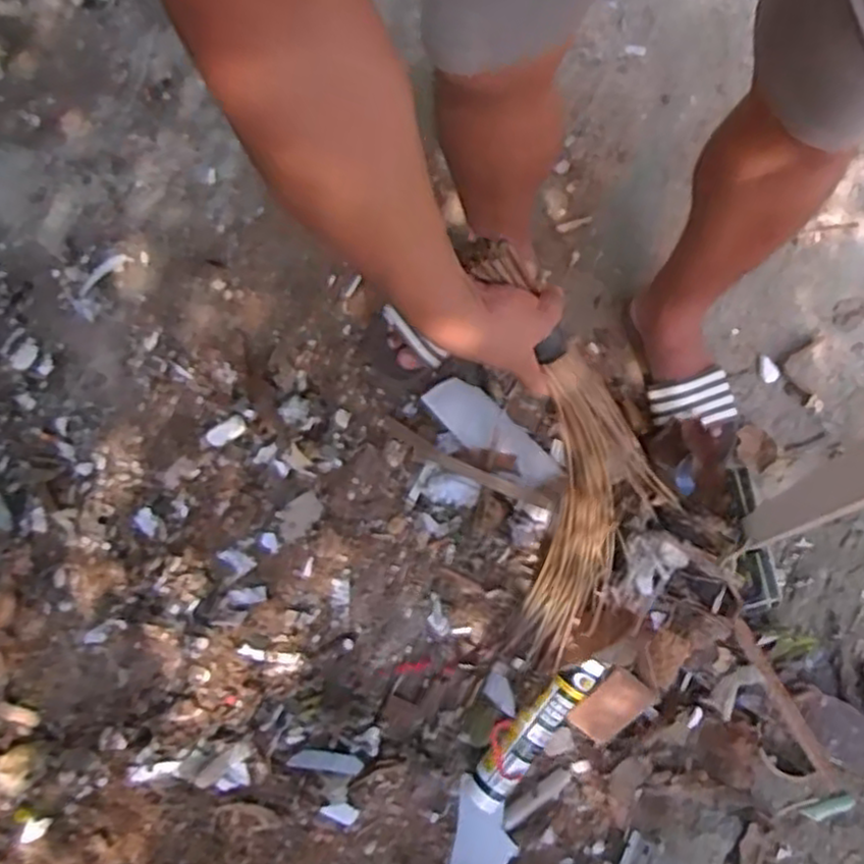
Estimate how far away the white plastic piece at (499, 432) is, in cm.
95.1
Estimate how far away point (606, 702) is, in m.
0.86
